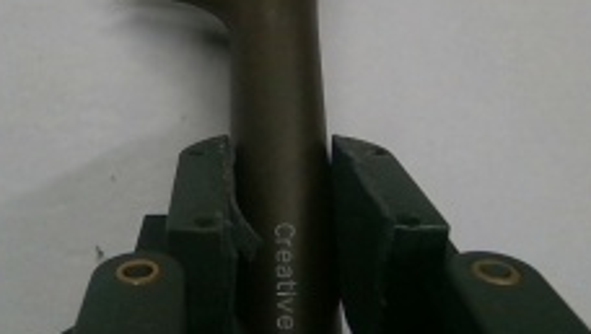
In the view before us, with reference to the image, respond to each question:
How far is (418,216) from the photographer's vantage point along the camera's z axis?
78 millimetres

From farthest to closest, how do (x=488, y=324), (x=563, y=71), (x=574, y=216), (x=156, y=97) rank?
(x=563, y=71) → (x=574, y=216) → (x=156, y=97) → (x=488, y=324)

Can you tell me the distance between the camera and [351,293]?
8.6 cm

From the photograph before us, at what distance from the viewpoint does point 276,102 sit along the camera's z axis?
0.099m

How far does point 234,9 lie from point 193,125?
3.0cm

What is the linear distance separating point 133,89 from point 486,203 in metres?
0.090

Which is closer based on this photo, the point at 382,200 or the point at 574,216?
the point at 382,200

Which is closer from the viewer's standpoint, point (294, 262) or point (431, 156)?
point (294, 262)

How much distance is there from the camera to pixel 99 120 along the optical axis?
0.121 metres

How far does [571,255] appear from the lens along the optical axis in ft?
0.482

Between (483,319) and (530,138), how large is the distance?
105 millimetres

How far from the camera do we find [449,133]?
0.150 m

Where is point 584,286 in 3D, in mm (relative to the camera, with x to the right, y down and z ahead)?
(69, 29, 144)

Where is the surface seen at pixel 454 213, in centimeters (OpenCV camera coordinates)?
(3.7, 1.1, 14.1)

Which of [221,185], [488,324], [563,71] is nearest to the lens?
[488,324]

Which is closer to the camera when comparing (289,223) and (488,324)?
(488,324)

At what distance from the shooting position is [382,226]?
0.255 feet

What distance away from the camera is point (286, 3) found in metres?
0.111

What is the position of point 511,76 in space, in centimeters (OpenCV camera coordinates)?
(5.9, -2.5, 16.5)

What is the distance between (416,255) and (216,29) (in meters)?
0.084

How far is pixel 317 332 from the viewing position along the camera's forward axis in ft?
0.275

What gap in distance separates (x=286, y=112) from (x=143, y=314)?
0.157 ft

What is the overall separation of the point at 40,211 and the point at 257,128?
49mm
